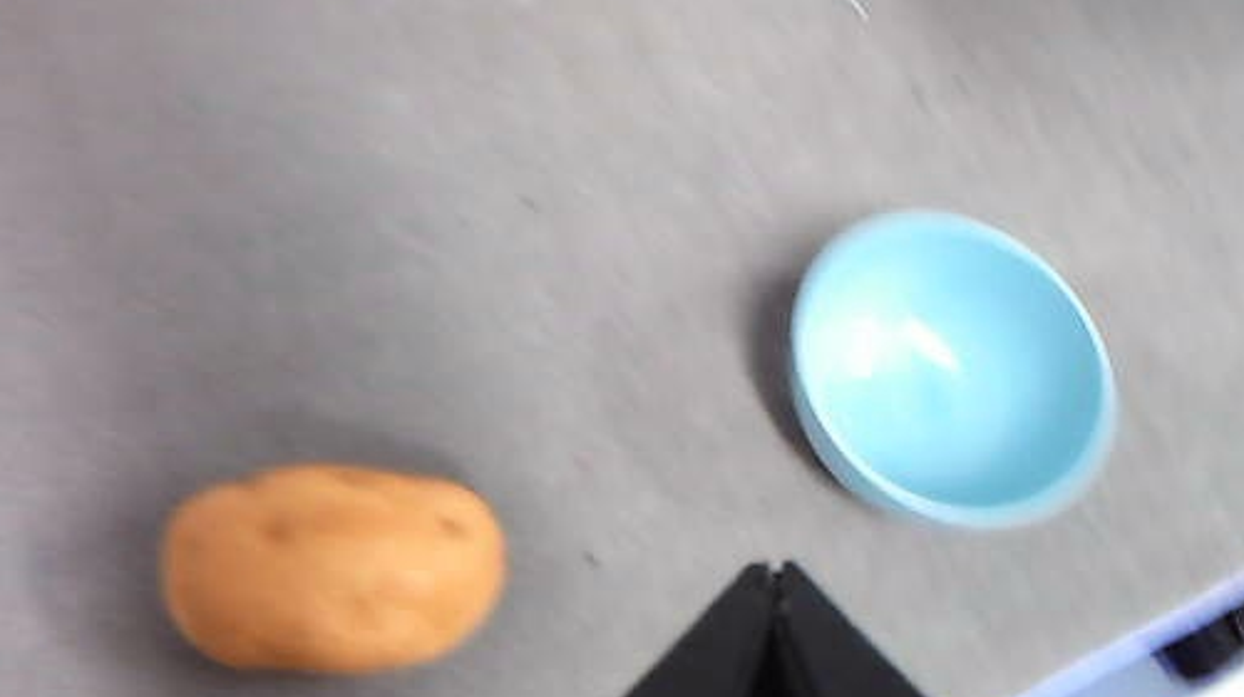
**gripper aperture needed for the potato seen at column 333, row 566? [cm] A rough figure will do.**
Close to 6 cm.

